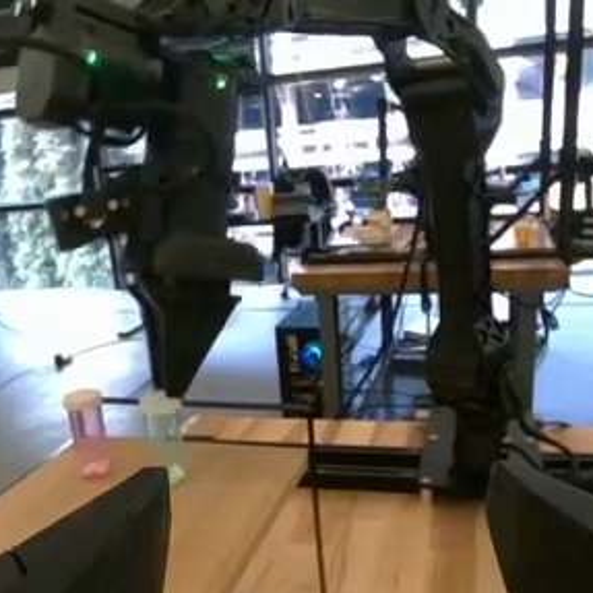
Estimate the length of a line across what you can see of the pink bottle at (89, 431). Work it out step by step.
Physical span: about 6.4 cm
Opposite edges: (80, 392), (101, 476)
Span in the image = sqrt((101 - 80)^2 + (476 - 392)^2) = 87 px
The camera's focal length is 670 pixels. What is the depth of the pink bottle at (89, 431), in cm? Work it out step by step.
Distance from the camera = focal length * physical span / span in the image = 670 * 6.4 / 87 = 49.3 cm
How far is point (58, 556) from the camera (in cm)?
7.3
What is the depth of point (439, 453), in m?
0.744
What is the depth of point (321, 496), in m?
0.730
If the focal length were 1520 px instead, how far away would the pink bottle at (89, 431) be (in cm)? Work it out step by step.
Distance from the camera = focal length * physical span / span in the image = 1520 * 6.4 / 87 = 111.8 cm
